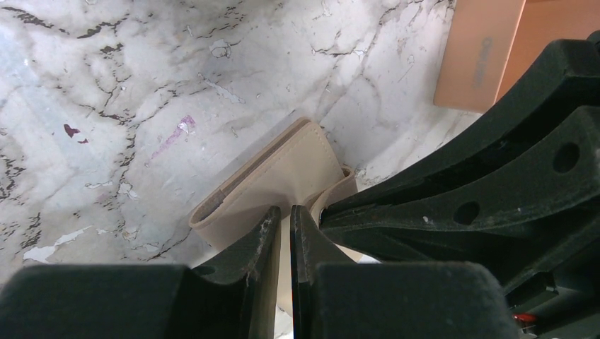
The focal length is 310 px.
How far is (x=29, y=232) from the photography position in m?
0.105

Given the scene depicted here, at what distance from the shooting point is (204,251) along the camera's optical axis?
15.0 cm

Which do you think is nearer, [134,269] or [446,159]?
[134,269]

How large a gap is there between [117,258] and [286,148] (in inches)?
3.36

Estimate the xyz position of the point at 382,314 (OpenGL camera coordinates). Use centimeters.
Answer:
(0.8, -1.4, -3.1)

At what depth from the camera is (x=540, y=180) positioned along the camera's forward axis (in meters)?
0.079

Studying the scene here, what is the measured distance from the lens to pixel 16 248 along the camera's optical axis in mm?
104

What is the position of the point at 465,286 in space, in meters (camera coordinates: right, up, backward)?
(0.017, -0.012, -0.033)

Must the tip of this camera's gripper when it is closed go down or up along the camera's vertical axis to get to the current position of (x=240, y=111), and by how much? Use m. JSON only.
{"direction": "up", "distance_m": 0.047}

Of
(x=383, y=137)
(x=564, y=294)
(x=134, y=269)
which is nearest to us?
(x=134, y=269)

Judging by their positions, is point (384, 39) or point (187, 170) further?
point (384, 39)

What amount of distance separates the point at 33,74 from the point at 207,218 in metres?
0.075

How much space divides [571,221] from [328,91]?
117 mm

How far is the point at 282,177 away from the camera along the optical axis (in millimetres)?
149

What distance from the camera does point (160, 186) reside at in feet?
0.417

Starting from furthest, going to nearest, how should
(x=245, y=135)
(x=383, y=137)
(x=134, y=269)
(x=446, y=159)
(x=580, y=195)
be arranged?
(x=383, y=137)
(x=245, y=135)
(x=446, y=159)
(x=580, y=195)
(x=134, y=269)

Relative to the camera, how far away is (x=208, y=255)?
0.498 ft

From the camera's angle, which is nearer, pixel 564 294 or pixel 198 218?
pixel 564 294

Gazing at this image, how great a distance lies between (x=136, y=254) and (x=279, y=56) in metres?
0.108

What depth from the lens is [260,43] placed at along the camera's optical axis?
134 mm

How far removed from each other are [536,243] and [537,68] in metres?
0.055

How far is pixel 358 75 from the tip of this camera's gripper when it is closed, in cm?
8.8

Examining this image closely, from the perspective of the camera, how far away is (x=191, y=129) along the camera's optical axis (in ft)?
0.418

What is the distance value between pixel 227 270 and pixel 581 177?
0.276ft

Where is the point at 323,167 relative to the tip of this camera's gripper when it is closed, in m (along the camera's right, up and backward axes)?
(0.018, 0.022, -0.013)

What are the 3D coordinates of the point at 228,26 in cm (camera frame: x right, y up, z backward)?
(-3.0, 6.0, -12.3)

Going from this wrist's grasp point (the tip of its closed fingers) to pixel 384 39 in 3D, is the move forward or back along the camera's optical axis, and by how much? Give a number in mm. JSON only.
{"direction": "forward", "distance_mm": 29}
